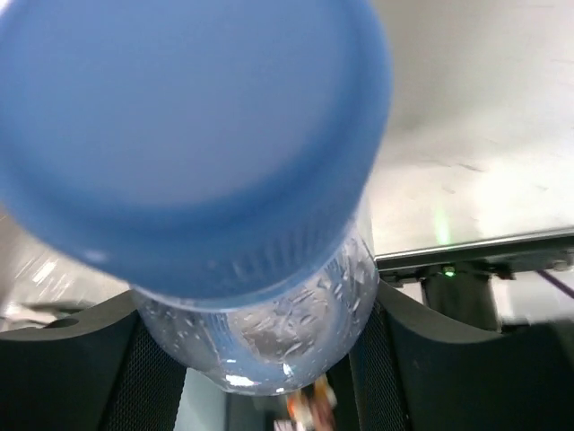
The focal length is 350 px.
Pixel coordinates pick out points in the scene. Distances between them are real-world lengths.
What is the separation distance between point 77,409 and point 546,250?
35.5cm

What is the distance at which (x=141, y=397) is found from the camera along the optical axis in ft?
0.28

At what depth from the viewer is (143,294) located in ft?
0.32

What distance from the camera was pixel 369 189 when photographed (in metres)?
0.22

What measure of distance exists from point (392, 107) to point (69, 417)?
150 mm

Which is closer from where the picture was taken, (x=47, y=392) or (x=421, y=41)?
(x=47, y=392)

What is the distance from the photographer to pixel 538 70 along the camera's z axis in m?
0.13

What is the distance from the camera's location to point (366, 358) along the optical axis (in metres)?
0.10

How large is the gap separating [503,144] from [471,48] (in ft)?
0.23

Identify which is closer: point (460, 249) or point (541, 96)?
point (541, 96)

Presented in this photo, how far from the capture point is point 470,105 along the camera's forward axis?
151 millimetres

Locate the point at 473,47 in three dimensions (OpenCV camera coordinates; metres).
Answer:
(0.066, -0.062, 0.124)

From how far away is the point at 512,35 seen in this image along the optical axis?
0.393ft

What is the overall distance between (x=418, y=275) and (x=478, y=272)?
0.05m

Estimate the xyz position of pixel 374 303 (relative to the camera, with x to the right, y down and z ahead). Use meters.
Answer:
(0.023, 0.022, 0.094)

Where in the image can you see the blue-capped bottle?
(189, 135)

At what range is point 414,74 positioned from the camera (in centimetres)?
13.6

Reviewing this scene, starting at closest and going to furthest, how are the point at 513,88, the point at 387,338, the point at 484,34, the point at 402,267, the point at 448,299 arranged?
the point at 387,338
the point at 484,34
the point at 513,88
the point at 448,299
the point at 402,267
